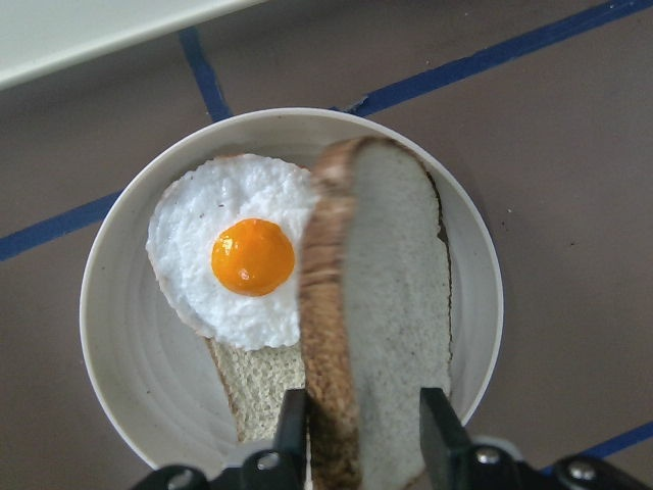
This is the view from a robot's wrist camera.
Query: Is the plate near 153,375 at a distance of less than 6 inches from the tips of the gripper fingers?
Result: Yes
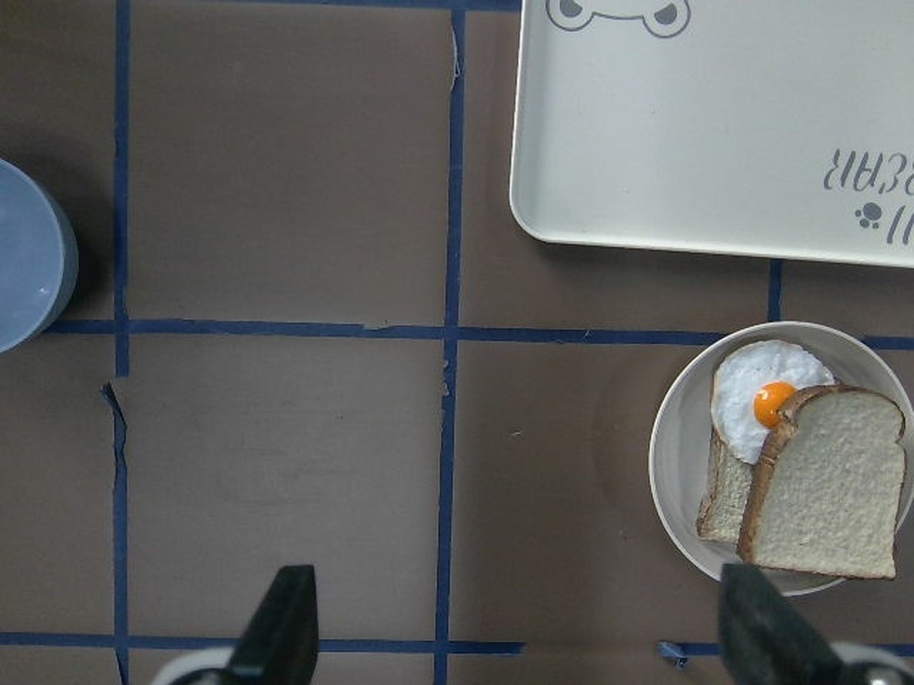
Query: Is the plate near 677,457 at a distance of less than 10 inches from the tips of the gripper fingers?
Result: No
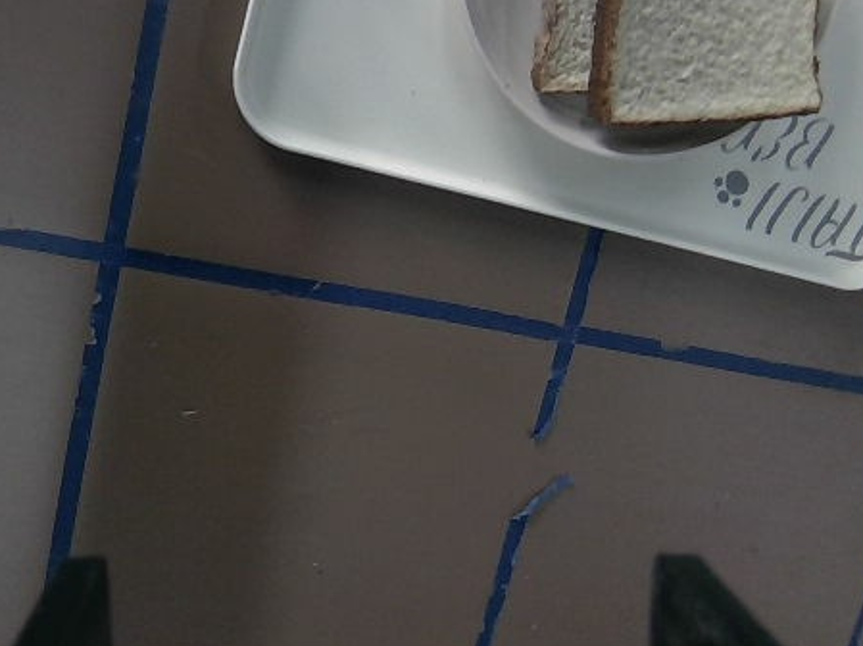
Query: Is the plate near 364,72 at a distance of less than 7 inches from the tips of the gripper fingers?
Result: No
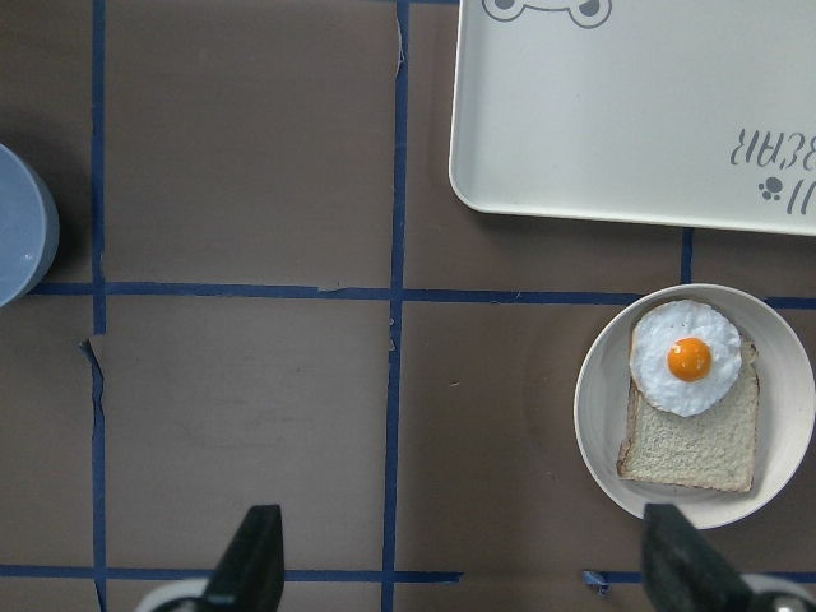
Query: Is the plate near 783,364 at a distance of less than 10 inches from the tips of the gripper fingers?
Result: No
